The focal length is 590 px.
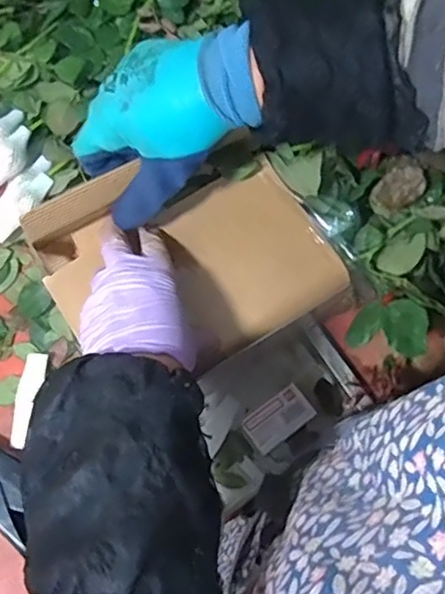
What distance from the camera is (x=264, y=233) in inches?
18.58

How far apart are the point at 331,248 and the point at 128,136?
188mm

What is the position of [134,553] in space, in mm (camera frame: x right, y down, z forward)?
(-40, 116, 264)

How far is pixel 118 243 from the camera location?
416 mm

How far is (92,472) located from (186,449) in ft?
0.160

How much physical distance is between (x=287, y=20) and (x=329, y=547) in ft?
0.911

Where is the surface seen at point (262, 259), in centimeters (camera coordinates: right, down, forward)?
(3.1, -2.9, 46.8)

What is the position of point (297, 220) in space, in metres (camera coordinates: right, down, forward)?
(0.059, -0.062, 0.476)

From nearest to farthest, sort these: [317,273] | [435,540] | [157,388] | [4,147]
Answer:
[435,540] → [157,388] → [317,273] → [4,147]

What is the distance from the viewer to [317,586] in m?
0.270

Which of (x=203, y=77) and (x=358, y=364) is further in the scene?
(x=358, y=364)

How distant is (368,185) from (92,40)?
0.328 m

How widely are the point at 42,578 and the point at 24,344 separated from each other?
1.072 feet

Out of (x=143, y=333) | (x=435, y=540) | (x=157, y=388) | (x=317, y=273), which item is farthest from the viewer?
(x=317, y=273)

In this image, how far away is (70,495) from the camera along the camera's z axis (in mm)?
284

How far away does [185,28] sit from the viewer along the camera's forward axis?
0.618m

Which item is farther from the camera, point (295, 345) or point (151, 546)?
point (295, 345)

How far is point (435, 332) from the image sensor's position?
616mm

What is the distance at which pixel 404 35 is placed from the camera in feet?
1.061

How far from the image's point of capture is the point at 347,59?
32.7cm

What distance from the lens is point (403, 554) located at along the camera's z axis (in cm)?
25.2

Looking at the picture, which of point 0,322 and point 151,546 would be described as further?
point 0,322

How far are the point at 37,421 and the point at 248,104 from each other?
8.72 inches
